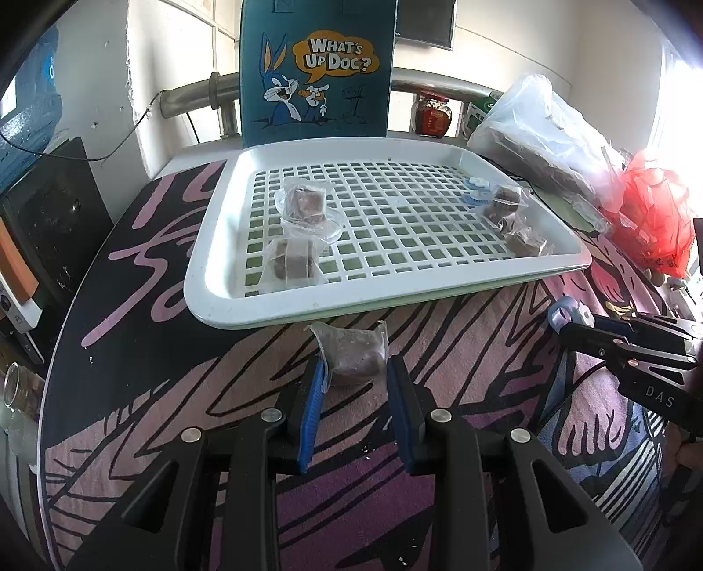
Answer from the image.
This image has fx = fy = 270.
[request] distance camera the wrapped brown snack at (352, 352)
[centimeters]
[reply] 12.2
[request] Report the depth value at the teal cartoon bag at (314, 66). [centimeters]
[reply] 31.9
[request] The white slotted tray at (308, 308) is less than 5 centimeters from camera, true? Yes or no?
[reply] no
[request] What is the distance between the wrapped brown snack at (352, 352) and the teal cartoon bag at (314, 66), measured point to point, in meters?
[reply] 0.447
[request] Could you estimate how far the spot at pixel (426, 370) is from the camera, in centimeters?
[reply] 13.8
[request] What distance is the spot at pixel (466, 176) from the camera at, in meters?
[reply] 0.305
